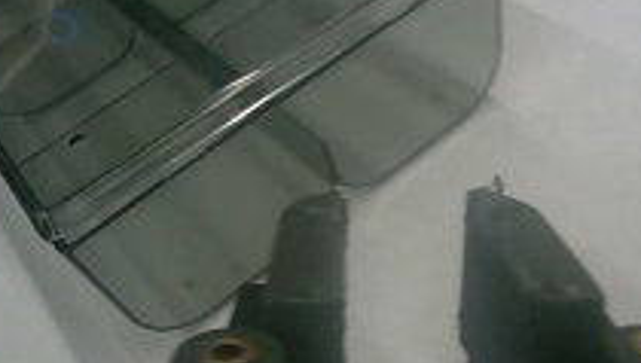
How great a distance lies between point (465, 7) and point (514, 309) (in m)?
0.115

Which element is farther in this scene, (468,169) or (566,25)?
(566,25)

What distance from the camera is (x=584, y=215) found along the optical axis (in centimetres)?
15.8

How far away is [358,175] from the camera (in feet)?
0.585

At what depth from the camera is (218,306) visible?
0.556 feet

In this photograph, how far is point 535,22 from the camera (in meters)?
0.211

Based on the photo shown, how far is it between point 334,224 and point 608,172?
98mm

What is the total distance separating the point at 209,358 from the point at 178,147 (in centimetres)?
8.4

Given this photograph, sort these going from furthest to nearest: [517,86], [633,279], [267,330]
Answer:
1. [517,86]
2. [633,279]
3. [267,330]

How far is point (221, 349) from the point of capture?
0.074 meters

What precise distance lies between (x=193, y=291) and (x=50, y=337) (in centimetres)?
4.2

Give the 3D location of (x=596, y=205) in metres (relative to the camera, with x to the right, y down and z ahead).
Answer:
(0.068, 0.006, 0.159)

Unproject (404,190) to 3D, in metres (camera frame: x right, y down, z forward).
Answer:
(0.023, 0.003, 0.177)

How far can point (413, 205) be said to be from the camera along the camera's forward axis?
173mm

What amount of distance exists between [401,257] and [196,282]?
5.1 centimetres

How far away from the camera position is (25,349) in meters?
0.173

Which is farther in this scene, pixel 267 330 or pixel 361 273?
pixel 361 273

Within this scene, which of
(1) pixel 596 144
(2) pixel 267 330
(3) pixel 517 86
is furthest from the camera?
(3) pixel 517 86

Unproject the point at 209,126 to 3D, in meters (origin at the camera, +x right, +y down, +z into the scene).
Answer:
(-0.024, -0.012, 0.151)

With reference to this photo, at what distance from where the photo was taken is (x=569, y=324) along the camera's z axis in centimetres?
7.3

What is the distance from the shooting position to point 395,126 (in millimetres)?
178

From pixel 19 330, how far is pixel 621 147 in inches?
6.52

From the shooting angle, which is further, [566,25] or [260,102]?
[566,25]
